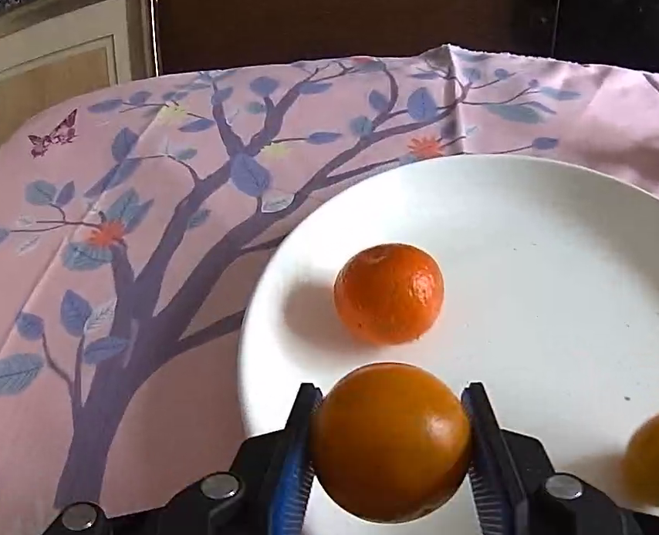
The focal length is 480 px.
Operator: Determine whether the spot at pixel (464,90) is located at a distance greater than 17 centimeters from the camera.
Robot: Yes
Operator: Range to the spot at pixel (363,140) (cm)? A rough figure will do. Number only.
Robot: 34
Operator: Camera distance of the spot at pixel (526,23) (cm)? A rough figure will do. Number only.
Robot: 89
Operator: Of the spot at pixel (496,307) and the spot at pixel (245,132), which sits deeper in the scene?
Robot: spot at pixel (245,132)
